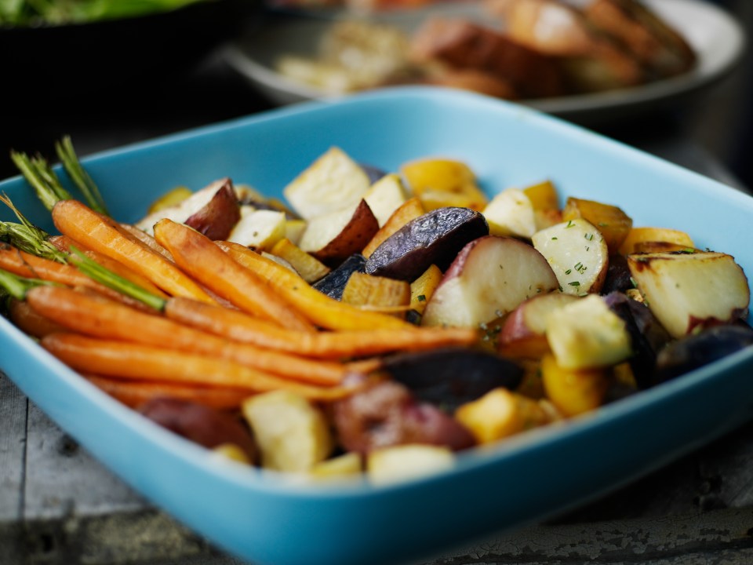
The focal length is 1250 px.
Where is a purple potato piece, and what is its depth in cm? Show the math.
Location: (452, 374)
Endpoints: (384, 369), (522, 376)
Size in the image = √((522 - 384)² + (376 - 369)²) = 138 px
Real size ≈ 4.7 cm
Distance = focal length × real size / size in the image = 1250 × 4.7 / 138 = 42.6 cm
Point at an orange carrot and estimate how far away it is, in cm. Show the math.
Location: (169, 333)
Endpoints: (26, 298), (341, 378)
Size in the image = √((341 - 26)² + (378 - 298)²) = 325 px
Real size ≈ 11.7 cm
Distance = focal length × real size / size in the image = 1250 × 11.7 / 325 = 45.0 cm
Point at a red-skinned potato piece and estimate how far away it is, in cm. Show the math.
Location: (488, 282)
Endpoints: (423, 314), (543, 257)
Size in the image = √((543 - 423)² + (314 - 257)²) = 133 px
Real size ≈ 5.1 cm
Distance = focal length × real size / size in the image = 1250 × 5.1 / 133 = 47.9 cm
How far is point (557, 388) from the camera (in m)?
0.44
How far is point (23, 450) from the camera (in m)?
0.46
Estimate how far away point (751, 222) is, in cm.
53.2
